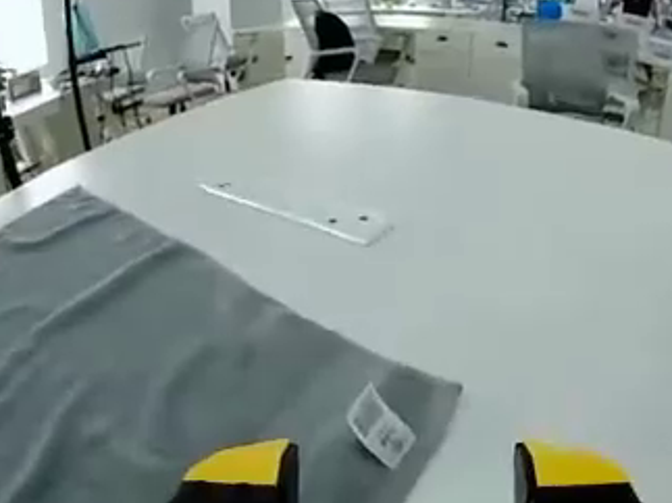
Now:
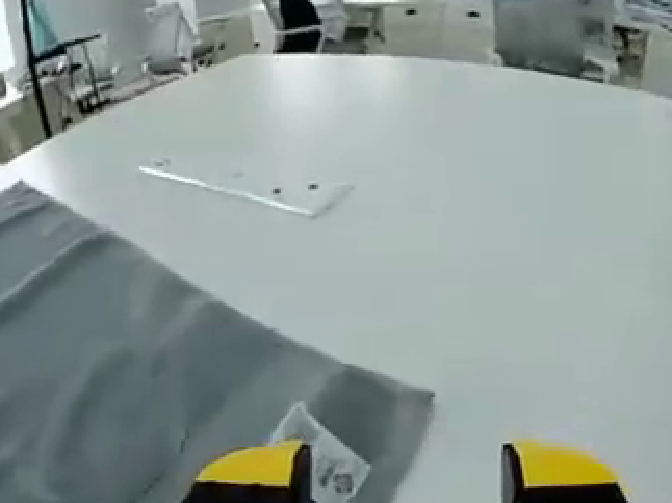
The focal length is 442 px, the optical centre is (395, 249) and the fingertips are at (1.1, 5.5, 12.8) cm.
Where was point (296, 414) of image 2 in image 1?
[368, 393]
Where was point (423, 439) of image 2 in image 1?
[450, 424]
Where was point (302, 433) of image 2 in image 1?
[370, 408]
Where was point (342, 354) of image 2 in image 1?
[392, 356]
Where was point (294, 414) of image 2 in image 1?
[367, 393]
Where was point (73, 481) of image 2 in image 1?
[172, 449]
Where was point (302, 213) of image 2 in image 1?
[356, 241]
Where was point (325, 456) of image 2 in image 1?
[386, 425]
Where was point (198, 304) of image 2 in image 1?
[277, 313]
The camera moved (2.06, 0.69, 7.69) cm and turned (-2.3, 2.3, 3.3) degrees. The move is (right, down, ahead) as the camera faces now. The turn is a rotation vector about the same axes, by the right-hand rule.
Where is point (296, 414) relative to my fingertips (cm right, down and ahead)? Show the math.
Same point in image 1: (368, 393)
Lens distortion: too large to triangulate
Depth ~ 17.3 cm
Right of the camera ~ -4.1 cm
Down from the camera ~ 6.9 cm
From the fingertips = (right, down, depth) - fingertips = (-4.1, 6.9, 17.3) - (1.1, 5.5, 12.8) = (-5.2, 1.4, 4.5) cm
Between the fingers? no
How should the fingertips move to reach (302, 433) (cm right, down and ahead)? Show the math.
Same point in image 1: (370, 408)
Lens distortion: too large to triangulate
Depth ~ 17.2 cm
Right of the camera ~ -3.9 cm
Down from the camera ~ 7.8 cm
From the fingertips = (right, down, depth) - fingertips = (-3.9, 7.8, 17.2) - (1.1, 5.5, 12.8) = (-5.0, 2.3, 4.4) cm
Between the fingers? no
